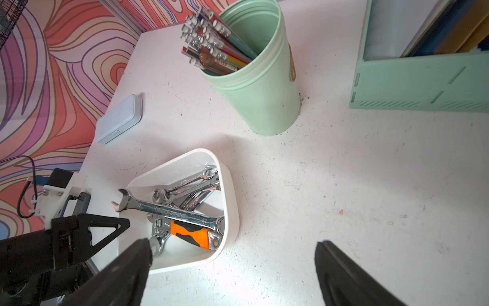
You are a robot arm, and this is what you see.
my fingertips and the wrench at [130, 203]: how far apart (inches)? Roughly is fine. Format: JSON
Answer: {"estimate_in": 13}
